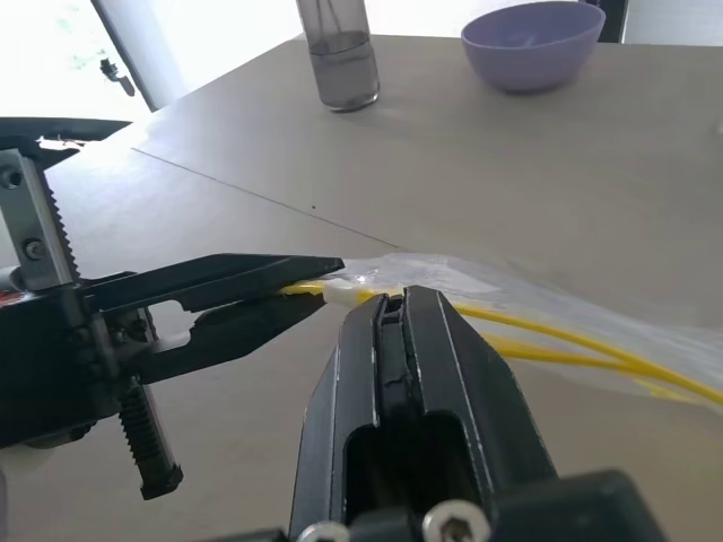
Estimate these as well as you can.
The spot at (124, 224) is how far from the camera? 431 mm
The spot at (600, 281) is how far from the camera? 265 mm
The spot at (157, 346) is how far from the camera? 139 mm
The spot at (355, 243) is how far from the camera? 339 mm
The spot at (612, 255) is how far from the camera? 280 mm
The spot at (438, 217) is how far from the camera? 346 mm
